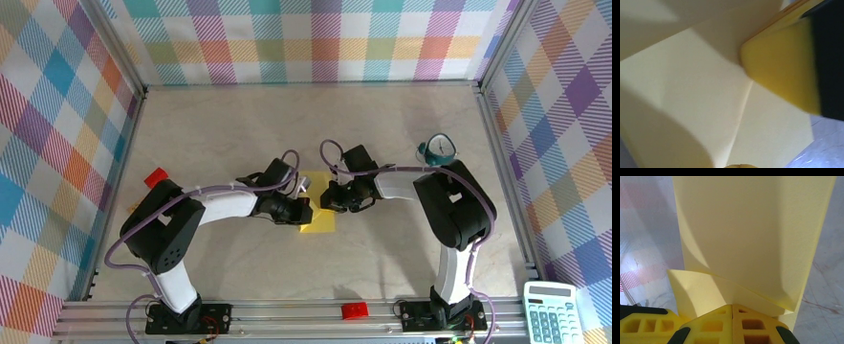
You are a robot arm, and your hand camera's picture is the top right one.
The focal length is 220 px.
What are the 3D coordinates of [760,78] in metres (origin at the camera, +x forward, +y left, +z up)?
(0.090, -0.012, 0.002)

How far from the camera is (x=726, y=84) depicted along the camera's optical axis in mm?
97

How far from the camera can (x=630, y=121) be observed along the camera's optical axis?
0.077 meters

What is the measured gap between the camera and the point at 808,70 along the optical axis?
0.225 ft

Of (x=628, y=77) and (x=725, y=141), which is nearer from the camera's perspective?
(x=628, y=77)

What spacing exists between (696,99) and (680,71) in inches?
0.53

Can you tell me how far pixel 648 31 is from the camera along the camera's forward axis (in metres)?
0.077

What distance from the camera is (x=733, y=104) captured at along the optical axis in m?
0.101

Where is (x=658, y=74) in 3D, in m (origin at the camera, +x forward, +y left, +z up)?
(0.080, 0.027, 0.003)

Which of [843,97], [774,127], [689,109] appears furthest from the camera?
[774,127]

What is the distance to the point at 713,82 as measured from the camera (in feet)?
0.306

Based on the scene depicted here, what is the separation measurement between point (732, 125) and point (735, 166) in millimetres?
21

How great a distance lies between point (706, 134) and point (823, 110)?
50 mm

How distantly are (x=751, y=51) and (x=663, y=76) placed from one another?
36 mm

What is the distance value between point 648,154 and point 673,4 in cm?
5.7

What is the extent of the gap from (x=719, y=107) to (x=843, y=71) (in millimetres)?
53

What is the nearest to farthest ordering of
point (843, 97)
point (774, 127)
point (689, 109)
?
point (843, 97) → point (689, 109) → point (774, 127)

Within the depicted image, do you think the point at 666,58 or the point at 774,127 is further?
the point at 774,127

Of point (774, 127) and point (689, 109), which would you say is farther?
point (774, 127)

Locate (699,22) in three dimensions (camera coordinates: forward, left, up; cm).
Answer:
(8.6, 1.3, 2.4)

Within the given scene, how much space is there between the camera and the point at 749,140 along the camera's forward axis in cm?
11.0

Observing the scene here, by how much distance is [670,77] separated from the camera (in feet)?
0.272

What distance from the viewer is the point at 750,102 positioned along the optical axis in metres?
0.106
